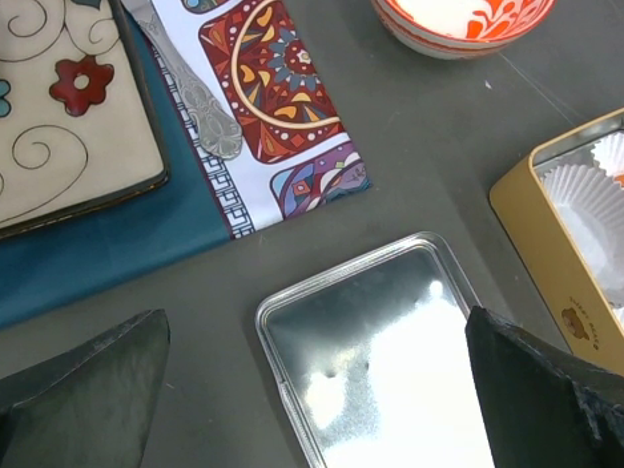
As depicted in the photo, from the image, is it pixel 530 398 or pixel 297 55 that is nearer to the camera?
pixel 530 398

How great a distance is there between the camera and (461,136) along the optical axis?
0.330 meters

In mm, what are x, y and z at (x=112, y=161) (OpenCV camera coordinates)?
(-110, -40, 288)

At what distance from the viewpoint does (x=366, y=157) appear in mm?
320

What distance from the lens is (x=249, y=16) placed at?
33.3 cm

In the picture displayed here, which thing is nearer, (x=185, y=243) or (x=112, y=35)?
(x=185, y=243)

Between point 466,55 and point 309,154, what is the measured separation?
108mm

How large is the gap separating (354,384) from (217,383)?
7.3 cm

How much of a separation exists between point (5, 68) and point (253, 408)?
0.797ft

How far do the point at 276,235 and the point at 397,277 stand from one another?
0.073 m

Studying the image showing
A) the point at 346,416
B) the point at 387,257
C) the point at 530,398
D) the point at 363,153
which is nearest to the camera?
the point at 530,398

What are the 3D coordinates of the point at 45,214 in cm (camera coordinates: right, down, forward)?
(-14.2, -1.0, 27.7)

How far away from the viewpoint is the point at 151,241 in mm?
287

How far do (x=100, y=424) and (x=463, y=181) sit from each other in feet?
0.872

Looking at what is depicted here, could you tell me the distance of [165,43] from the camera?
32.9cm

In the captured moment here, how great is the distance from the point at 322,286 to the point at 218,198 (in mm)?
77

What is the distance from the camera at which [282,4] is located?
33.3 centimetres

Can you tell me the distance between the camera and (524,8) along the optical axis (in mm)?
309

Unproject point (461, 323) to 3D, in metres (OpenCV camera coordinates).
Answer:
(0.084, 0.051, 0.292)

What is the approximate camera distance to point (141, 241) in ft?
0.939

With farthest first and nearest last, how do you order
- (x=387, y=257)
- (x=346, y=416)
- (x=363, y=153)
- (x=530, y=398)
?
1. (x=363, y=153)
2. (x=387, y=257)
3. (x=346, y=416)
4. (x=530, y=398)

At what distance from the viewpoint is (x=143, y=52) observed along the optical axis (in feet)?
1.072
